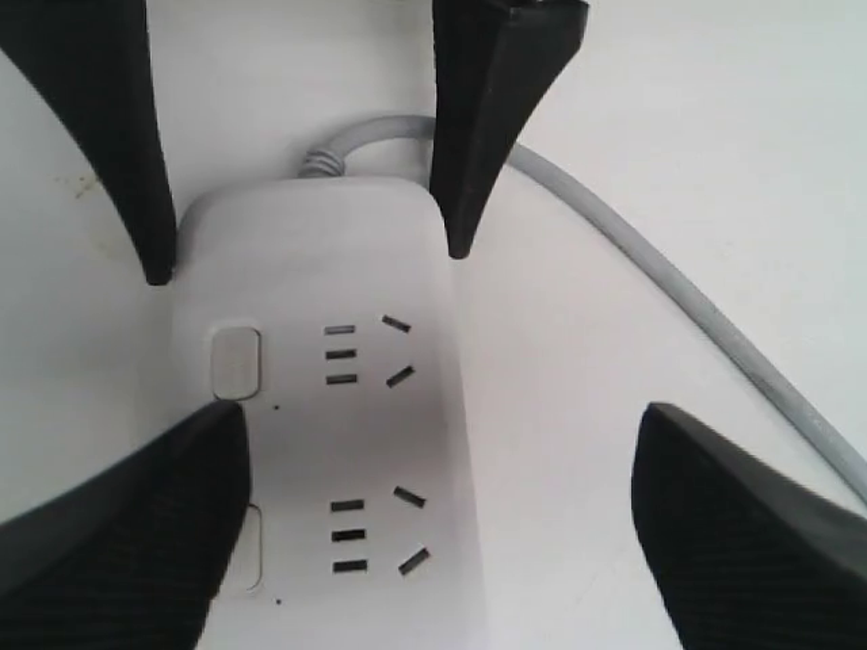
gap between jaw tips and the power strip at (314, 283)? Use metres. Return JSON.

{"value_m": 0.070}

